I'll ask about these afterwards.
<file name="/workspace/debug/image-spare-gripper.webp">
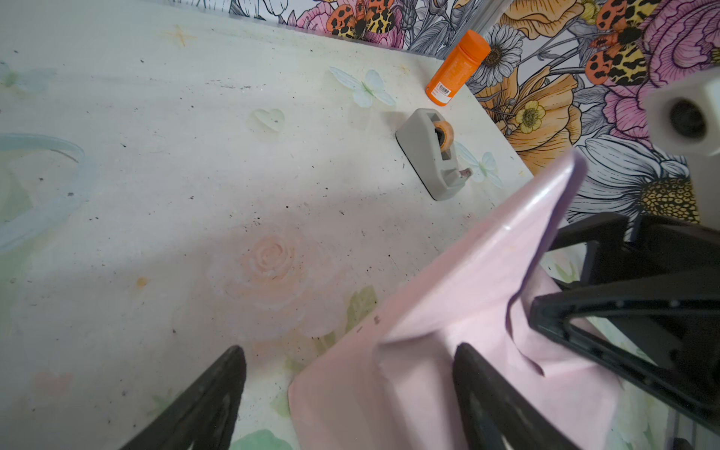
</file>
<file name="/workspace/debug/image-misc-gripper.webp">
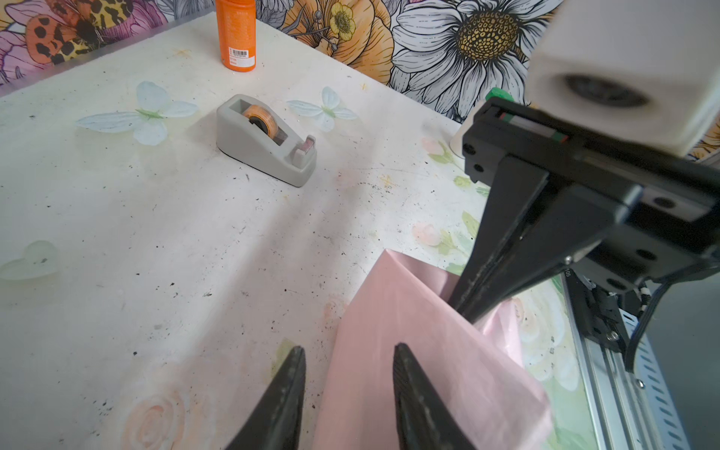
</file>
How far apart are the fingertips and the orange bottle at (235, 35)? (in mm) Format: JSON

{"value_mm": 439}

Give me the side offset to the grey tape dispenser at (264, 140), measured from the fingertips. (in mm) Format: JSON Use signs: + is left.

{"left_mm": 95}

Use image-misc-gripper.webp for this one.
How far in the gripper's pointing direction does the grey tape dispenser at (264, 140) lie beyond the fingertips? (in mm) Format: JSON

{"value_mm": 236}

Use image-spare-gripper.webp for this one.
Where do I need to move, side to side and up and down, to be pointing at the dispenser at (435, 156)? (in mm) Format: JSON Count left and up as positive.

{"left_mm": -118, "up_mm": 3}

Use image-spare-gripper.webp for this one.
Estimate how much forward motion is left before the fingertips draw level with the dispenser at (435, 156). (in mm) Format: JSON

{"value_mm": 274}

